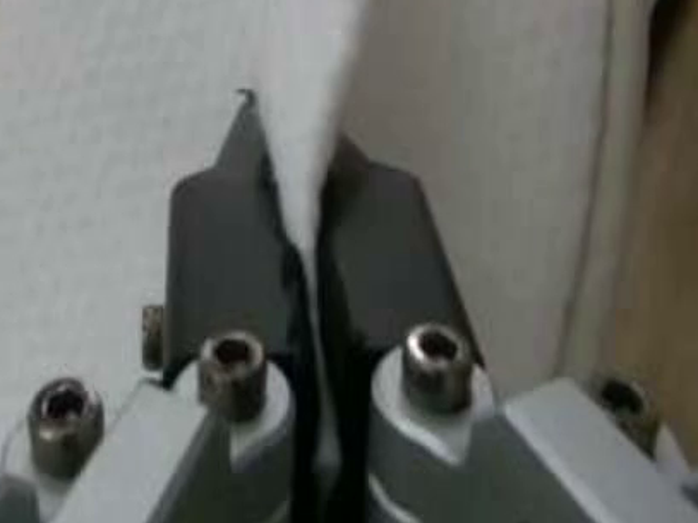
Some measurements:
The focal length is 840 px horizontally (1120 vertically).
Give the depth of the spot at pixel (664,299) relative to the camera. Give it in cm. 79.9
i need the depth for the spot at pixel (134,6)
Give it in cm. 14.8
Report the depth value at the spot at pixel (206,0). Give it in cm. 14.6
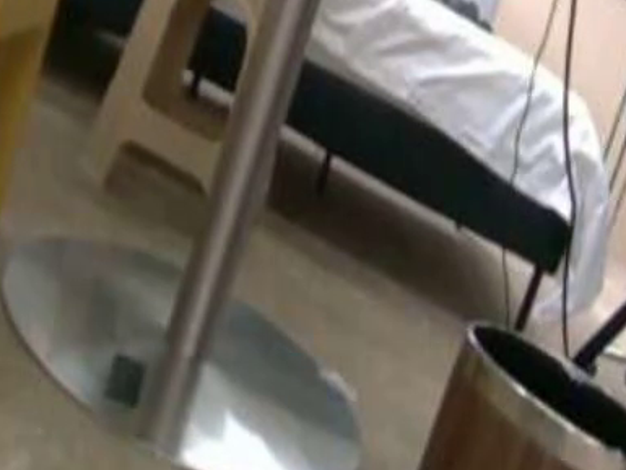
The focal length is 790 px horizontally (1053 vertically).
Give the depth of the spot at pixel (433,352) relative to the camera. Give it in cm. 169.8
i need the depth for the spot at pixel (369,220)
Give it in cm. 248.9
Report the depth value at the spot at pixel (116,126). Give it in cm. 161.3
